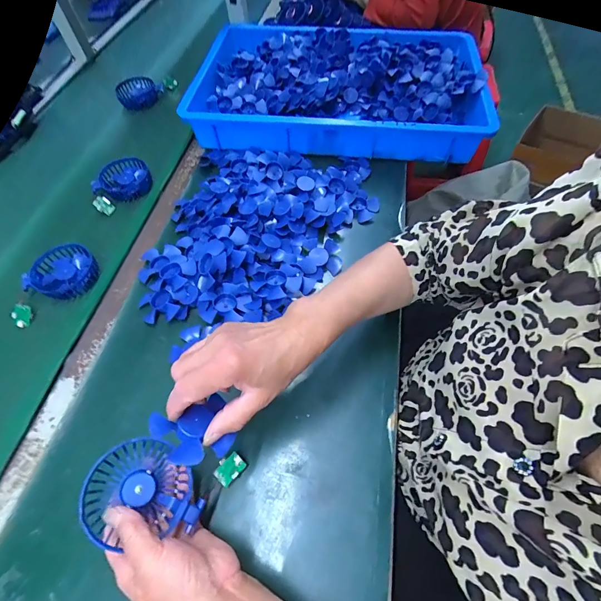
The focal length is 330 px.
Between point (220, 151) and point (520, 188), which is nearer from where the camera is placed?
point (220, 151)

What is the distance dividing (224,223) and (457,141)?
0.42 meters

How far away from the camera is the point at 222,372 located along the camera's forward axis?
0.26 m

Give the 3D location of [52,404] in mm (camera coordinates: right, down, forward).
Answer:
(-316, 132, 421)

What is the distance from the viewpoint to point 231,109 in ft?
2.19

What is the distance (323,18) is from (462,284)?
1000 mm

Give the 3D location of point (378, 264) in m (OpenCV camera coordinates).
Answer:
(0.085, -0.039, 0.359)

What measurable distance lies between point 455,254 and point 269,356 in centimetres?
21.7

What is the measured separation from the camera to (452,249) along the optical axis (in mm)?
340

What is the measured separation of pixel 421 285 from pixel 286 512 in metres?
0.29

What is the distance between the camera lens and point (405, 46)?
0.66 metres

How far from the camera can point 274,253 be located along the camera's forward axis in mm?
497

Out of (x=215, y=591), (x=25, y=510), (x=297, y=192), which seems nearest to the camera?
(x=215, y=591)

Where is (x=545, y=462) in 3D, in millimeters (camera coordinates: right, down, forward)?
(169, 112, 228)

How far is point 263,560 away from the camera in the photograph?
0.34 metres

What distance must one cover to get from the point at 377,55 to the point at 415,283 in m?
0.58

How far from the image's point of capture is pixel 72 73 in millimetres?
854

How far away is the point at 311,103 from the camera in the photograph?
0.65 meters

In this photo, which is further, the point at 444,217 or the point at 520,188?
the point at 520,188

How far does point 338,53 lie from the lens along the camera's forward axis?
711mm

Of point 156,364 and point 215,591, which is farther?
point 156,364

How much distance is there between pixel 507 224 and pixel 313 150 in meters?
0.45

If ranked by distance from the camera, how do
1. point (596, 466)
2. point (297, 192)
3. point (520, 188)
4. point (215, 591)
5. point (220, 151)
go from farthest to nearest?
point (520, 188), point (220, 151), point (297, 192), point (215, 591), point (596, 466)
